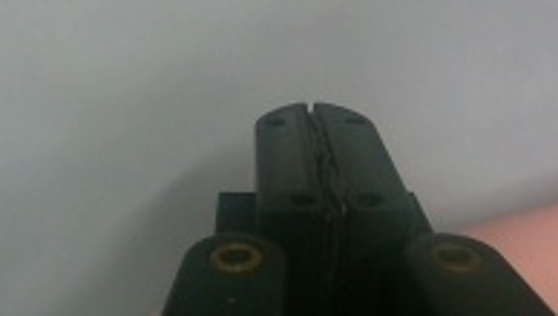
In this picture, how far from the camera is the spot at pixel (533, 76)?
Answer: 0.135 m.
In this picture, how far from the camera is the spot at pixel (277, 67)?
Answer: 0.137 m.
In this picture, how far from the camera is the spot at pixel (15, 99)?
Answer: 0.137 m.
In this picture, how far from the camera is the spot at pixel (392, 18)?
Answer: 0.140 m.
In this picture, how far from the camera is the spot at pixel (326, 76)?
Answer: 0.136 m.
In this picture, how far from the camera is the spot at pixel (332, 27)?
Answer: 0.140 m.
